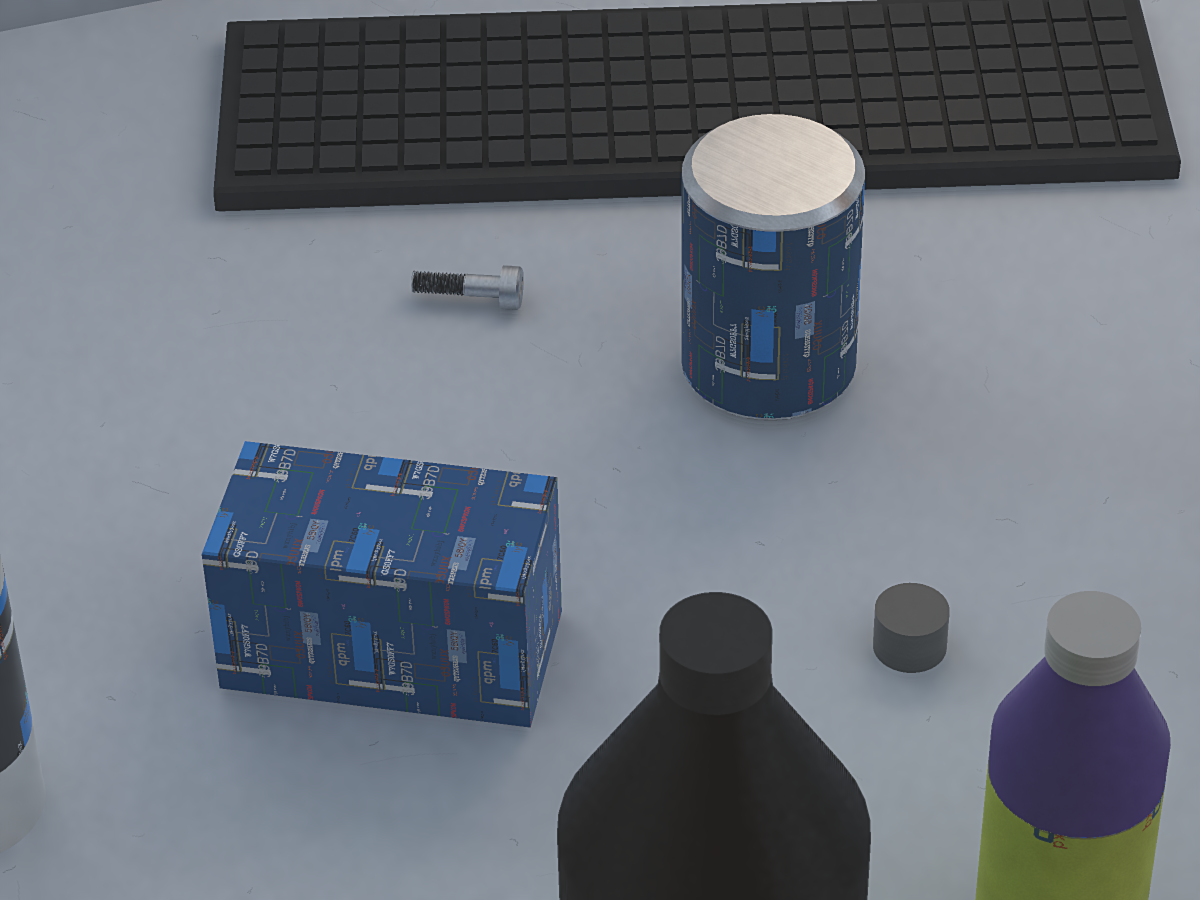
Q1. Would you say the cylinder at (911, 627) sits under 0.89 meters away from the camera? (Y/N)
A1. N

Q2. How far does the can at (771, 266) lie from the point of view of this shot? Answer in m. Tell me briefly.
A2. 1.35 meters from the camera.

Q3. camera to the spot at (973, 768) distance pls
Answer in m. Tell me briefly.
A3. 1.27 meters from the camera.

